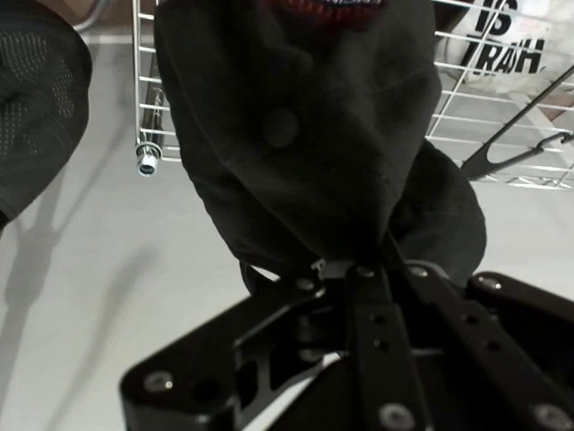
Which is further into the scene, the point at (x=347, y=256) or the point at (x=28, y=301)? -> The point at (x=28, y=301)
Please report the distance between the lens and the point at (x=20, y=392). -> ~61.6cm
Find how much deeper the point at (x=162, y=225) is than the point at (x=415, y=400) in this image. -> ~76.4cm
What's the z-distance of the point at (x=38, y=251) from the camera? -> ~77.8cm
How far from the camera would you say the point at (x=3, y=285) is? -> ~72.7cm
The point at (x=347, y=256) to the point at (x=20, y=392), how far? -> ~65.3cm
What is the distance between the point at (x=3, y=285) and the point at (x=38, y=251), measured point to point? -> ~7.8cm
